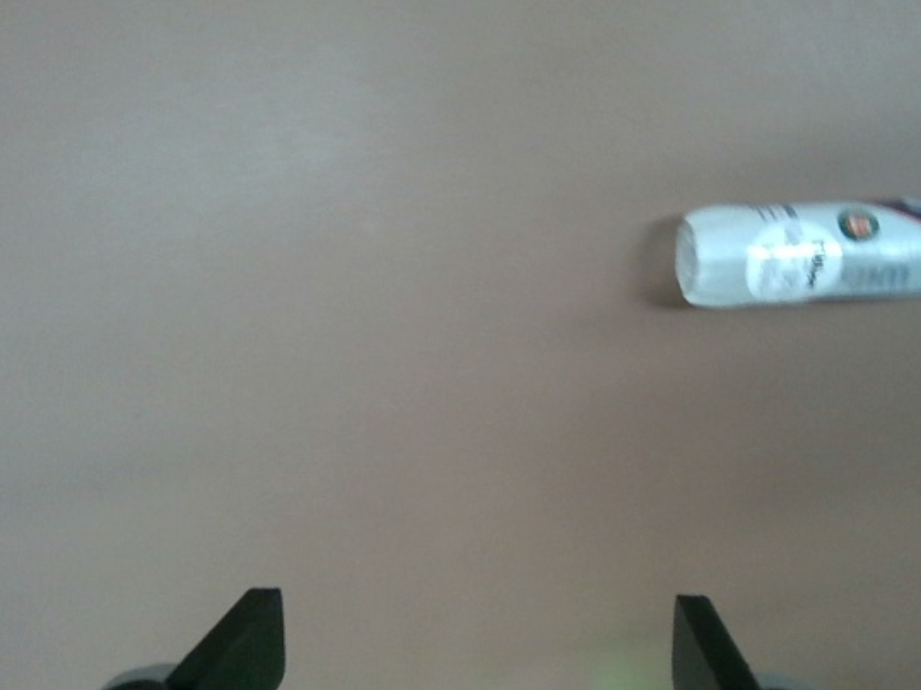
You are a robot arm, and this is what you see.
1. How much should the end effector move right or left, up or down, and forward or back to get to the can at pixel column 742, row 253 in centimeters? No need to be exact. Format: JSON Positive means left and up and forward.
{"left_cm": -17, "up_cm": 13, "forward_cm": 32}
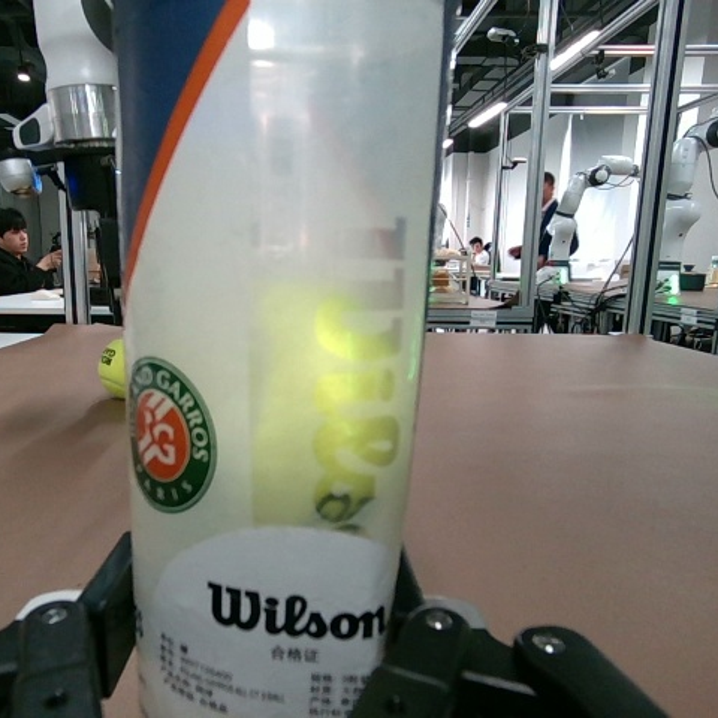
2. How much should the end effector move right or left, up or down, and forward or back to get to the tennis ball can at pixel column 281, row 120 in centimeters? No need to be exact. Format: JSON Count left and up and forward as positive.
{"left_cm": -1, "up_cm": 11, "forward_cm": -7}
